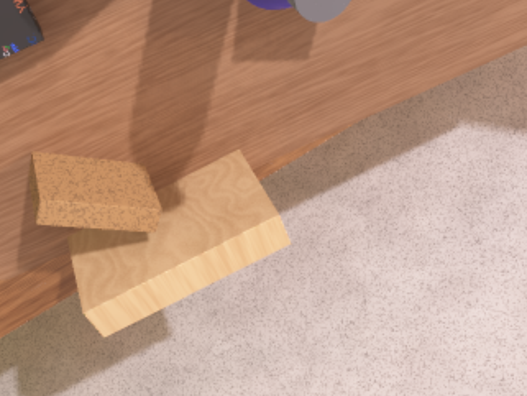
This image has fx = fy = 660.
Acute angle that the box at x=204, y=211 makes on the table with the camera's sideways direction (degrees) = 18
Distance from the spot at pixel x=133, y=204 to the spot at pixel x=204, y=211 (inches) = 2.5
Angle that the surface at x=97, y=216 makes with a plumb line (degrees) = 90
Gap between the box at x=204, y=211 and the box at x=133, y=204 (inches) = 0.5
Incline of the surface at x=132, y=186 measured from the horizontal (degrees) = 90
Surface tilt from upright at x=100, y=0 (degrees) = 90
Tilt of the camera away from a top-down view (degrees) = 41
